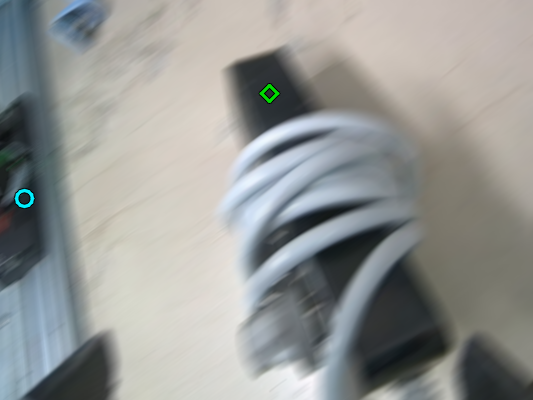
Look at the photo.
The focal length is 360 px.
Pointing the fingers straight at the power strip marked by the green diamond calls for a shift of 1 cm left and 4 cm up.
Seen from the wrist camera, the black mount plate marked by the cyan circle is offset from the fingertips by 26 cm left.
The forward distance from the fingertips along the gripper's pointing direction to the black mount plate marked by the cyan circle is 24 cm.
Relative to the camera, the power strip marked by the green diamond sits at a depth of 18 cm.
